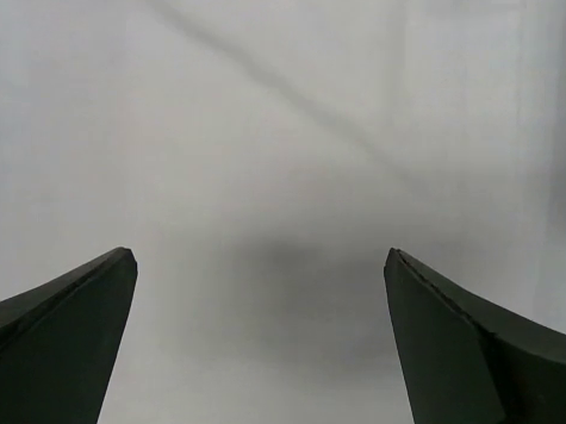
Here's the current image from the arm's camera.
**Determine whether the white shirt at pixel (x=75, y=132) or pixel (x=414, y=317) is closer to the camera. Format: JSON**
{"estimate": "pixel (x=414, y=317)"}

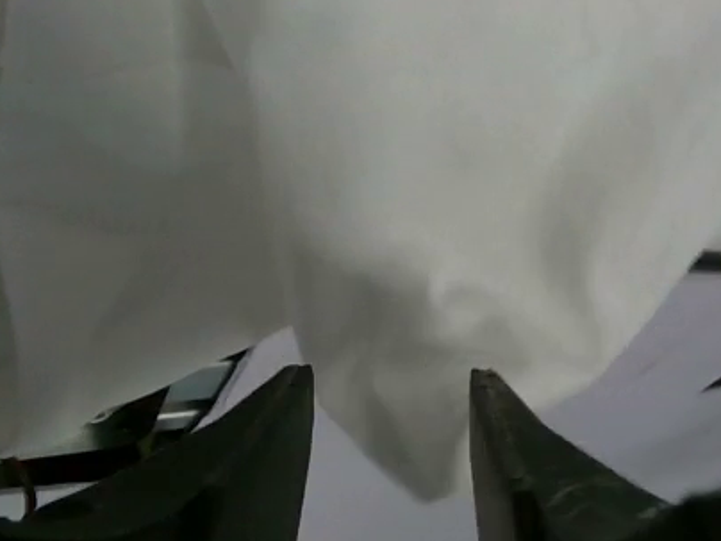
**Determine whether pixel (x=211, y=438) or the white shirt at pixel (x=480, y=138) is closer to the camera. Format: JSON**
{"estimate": "pixel (x=211, y=438)"}

